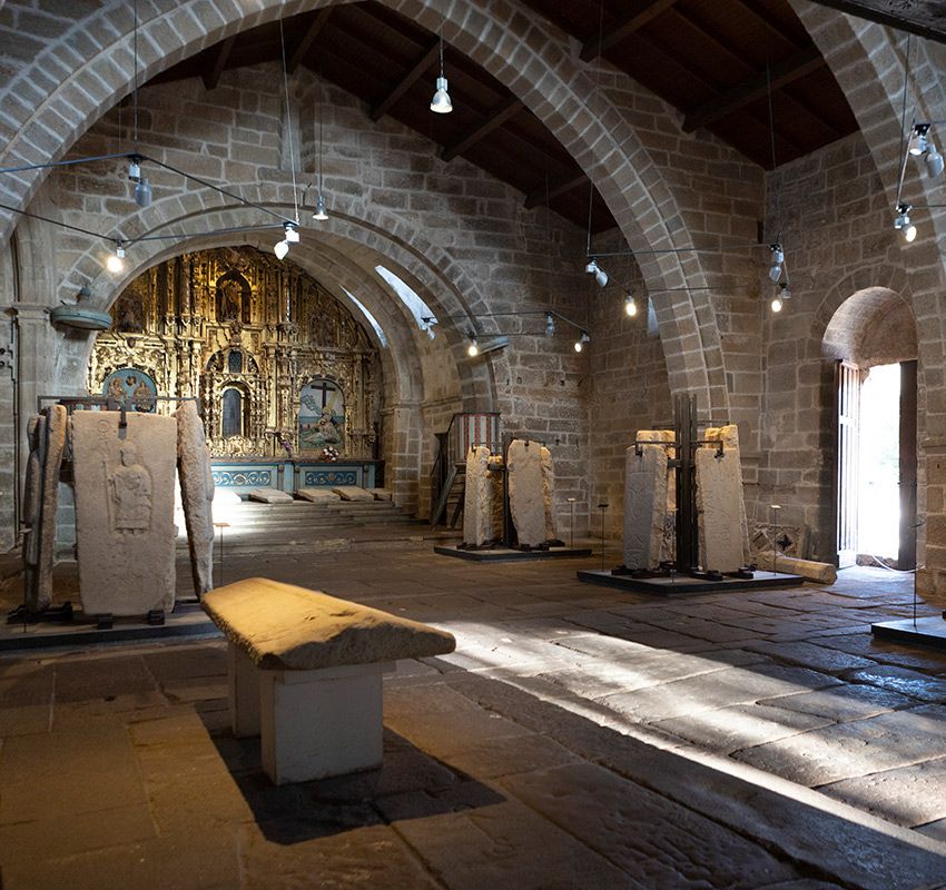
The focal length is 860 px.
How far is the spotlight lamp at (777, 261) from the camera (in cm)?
823.4
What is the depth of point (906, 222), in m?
6.61
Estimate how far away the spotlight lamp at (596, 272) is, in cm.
918.0
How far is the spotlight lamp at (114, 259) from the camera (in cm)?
859.0
